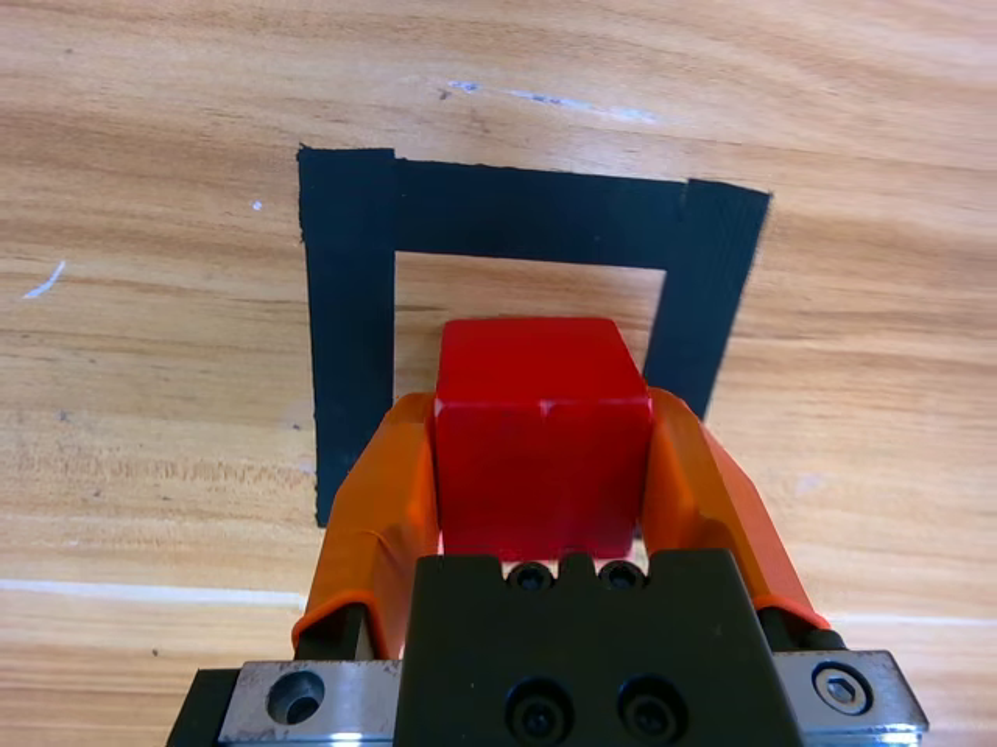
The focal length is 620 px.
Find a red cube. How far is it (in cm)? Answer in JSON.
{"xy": [541, 436], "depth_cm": 11.4}
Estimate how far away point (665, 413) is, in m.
0.12
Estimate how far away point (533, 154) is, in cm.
12.9
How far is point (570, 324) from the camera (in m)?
0.14
